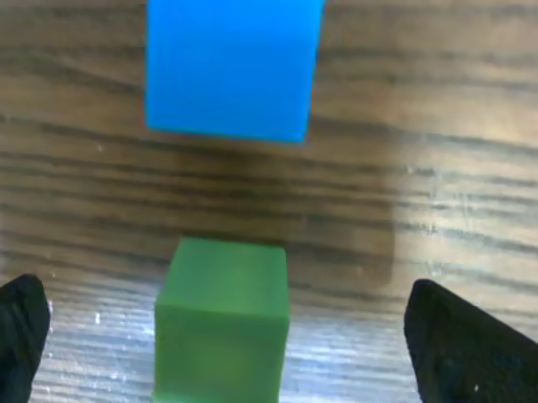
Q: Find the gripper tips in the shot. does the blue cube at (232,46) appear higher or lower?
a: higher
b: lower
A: a: higher
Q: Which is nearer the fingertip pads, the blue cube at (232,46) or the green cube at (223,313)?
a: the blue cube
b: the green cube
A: b: the green cube
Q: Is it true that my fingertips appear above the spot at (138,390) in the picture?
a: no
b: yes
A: b: yes
